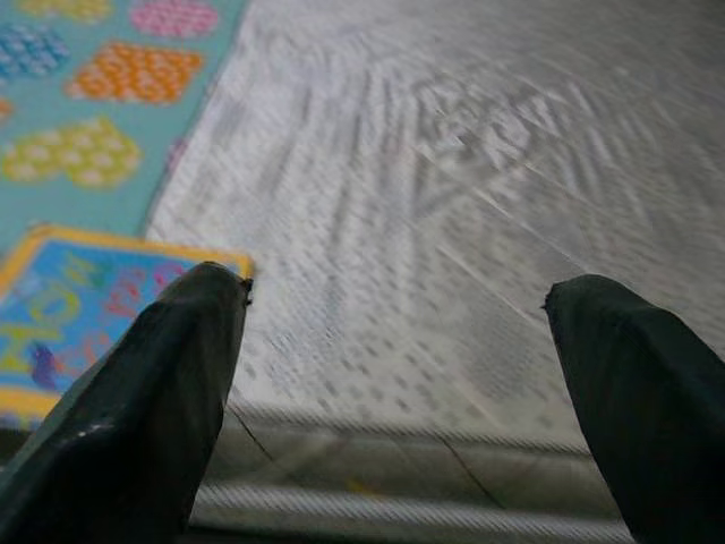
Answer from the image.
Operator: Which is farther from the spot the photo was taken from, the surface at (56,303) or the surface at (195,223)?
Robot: the surface at (195,223)
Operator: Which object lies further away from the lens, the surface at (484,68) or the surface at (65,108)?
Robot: the surface at (484,68)
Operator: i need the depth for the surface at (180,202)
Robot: 0.43 m
